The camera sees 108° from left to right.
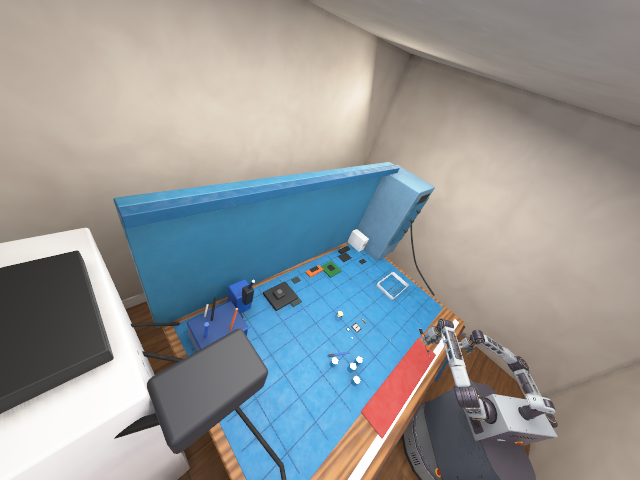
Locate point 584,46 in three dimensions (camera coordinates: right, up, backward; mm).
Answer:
(732, 535, -644)

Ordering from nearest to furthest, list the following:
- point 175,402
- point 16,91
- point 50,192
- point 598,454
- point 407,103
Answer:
1. point 175,402
2. point 16,91
3. point 50,192
4. point 598,454
5. point 407,103

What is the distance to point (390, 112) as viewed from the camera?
2973 mm

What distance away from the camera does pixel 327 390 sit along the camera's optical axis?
4.743 ft

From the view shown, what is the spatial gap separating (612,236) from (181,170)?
11.663 ft

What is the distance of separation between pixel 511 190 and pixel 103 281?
10.335ft

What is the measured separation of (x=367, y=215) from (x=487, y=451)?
1.933 meters

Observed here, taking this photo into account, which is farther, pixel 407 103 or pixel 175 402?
pixel 407 103

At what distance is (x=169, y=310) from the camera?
1412mm

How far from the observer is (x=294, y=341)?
1618mm

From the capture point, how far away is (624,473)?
154.5 cm

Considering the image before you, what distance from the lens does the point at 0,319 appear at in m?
0.601

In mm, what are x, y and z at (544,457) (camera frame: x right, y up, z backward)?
(2011, -1948, -2086)

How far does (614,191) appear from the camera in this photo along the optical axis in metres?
1.885

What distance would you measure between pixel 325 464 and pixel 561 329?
106.89 inches

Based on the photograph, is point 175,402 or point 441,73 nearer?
point 175,402

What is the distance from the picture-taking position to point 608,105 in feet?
4.503

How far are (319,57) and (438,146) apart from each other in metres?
1.630

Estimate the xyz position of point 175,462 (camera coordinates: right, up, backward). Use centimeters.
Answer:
(-76.0, -117.0, -122.5)

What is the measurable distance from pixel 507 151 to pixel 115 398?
3.164 m

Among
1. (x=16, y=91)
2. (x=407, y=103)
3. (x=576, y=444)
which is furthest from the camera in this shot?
(x=407, y=103)

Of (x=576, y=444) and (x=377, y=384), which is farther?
(x=576, y=444)

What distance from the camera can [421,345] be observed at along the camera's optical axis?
6.140 feet
